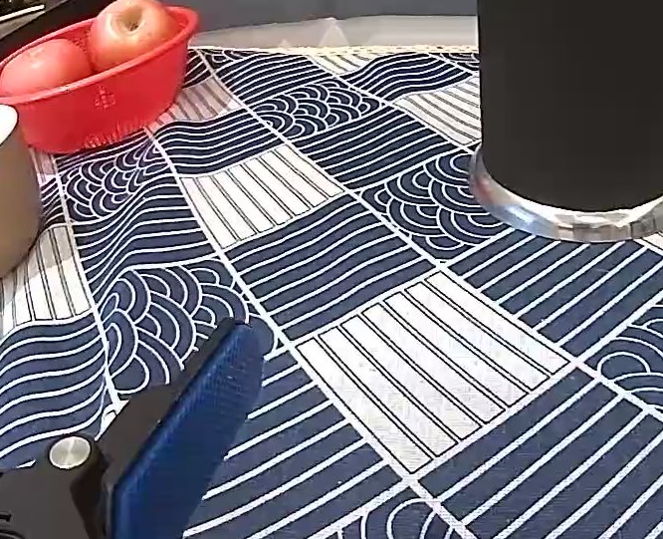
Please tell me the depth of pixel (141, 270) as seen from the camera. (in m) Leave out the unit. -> 0.290
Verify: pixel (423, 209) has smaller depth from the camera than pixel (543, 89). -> no
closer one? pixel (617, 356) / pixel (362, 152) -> pixel (617, 356)
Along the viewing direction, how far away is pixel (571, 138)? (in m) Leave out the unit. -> 0.235
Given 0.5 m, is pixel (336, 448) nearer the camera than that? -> yes
